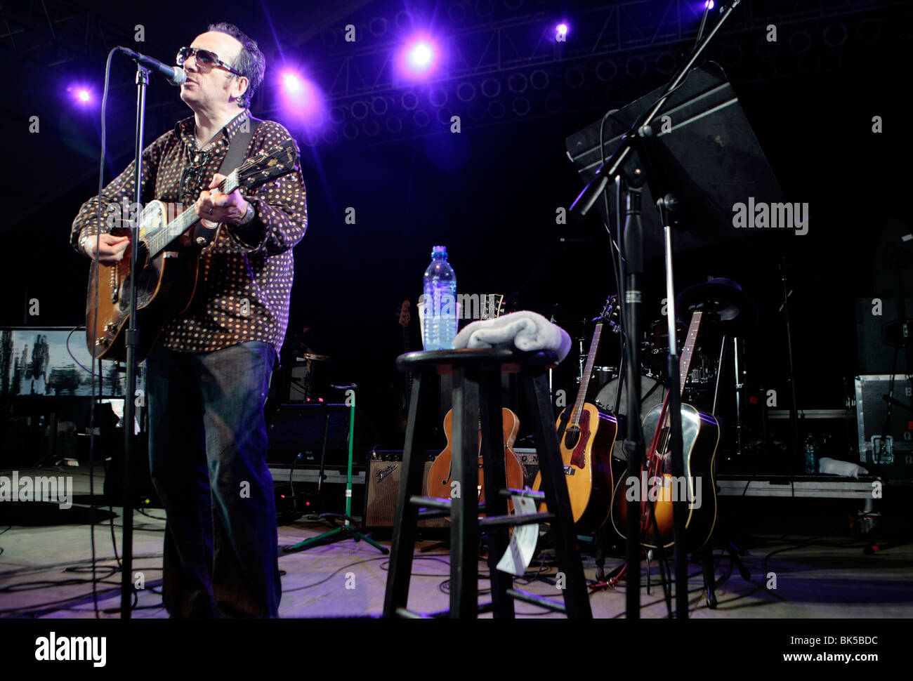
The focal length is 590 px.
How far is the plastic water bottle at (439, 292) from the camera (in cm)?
226.4
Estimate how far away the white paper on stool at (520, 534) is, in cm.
167.5
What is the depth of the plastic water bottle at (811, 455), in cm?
539.5
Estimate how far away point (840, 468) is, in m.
4.543
